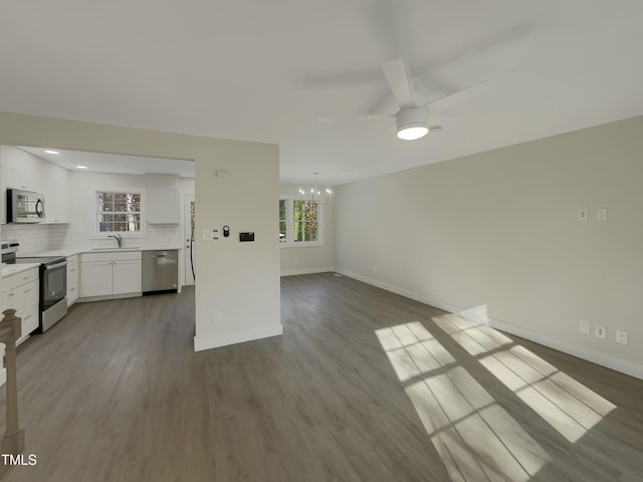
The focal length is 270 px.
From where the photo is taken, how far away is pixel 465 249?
4305 mm

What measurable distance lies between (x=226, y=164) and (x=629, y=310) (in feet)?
14.9

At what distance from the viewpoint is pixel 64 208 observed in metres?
5.09

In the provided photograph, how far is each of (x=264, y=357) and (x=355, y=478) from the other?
1.67 m

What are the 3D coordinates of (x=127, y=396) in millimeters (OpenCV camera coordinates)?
(-1689, 1349, 2385)

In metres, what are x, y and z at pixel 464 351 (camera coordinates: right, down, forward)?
(1.66, 1.28, 3.17)

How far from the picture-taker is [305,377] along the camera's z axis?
2691 mm

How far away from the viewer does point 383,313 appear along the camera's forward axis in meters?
4.49

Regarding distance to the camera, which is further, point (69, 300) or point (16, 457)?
point (69, 300)

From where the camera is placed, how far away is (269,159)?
3.48m

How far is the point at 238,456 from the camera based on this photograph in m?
1.78

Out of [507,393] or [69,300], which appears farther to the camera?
[69,300]

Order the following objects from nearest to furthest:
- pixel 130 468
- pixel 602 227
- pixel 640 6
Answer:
pixel 640 6 → pixel 130 468 → pixel 602 227

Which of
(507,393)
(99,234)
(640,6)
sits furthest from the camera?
(99,234)

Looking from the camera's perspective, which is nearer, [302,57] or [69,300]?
[302,57]

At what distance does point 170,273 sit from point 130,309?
109cm

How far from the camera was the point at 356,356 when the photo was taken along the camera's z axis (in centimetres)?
308

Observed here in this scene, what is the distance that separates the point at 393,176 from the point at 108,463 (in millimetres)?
5651

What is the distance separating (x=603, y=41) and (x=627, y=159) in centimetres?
182

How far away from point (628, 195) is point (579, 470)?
2.58m

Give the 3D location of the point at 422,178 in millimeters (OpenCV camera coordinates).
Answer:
(1862, -1158, 5062)

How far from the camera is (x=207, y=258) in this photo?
323 cm

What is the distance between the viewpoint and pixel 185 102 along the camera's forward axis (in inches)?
91.4
